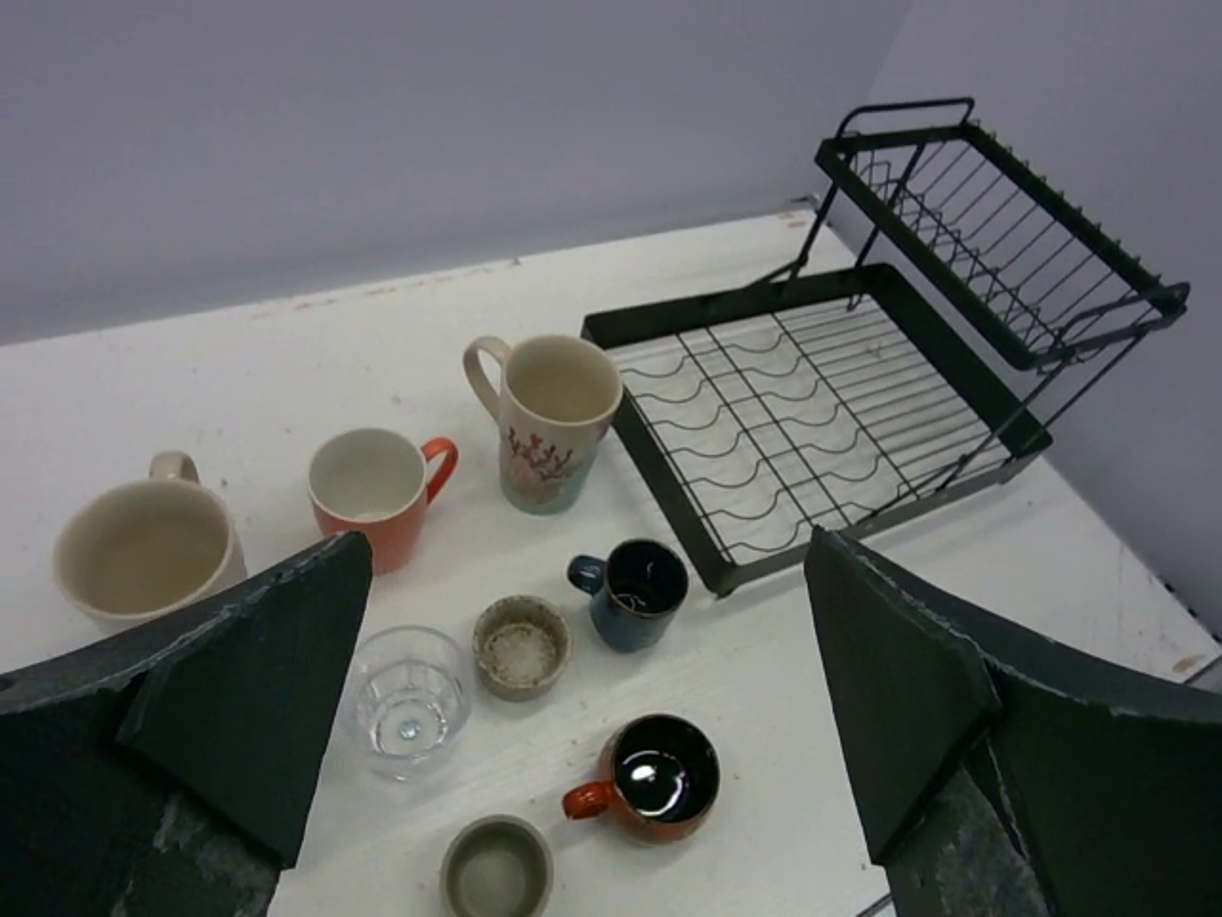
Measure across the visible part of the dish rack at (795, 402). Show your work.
Physical size ≈ 46.1 cm
Edge pixels: (659, 506), (1060, 195)
Size in pixels = √((1060 − 659)² + (506 − 195)²) = 507 px
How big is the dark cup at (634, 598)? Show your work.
Physical size ≈ 7.7 cm
Edge pixels: (618, 547), (650, 645)
Size in pixels = √((650 − 618)² + (645 − 547)²) = 103 px
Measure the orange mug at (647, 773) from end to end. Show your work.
Physical size ≈ 7.8 cm
Edge pixels: (628, 833), (666, 714)
Size in pixels = √((666 − 628)² + (833 − 714)²) = 125 px
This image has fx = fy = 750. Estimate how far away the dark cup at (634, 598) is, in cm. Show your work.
Depth = focal length × physical size / size in pixels = 750 × 7.7 / 103 = 56.1 cm
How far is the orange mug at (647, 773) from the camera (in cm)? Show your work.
Depth = focal length × physical size / size in pixels = 750 × 7.8 / 125 = 46.8 cm
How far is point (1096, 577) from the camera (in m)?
0.732
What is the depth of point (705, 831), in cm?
52.0
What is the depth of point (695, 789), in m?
0.504
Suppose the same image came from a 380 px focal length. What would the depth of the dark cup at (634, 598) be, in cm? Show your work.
Depth = focal length × physical size / size in pixels = 380 × 7.7 / 103 = 28.4 cm
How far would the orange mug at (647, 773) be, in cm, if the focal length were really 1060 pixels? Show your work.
Depth = focal length × physical size / size in pixels = 1060 × 7.8 / 125 = 66.1 cm
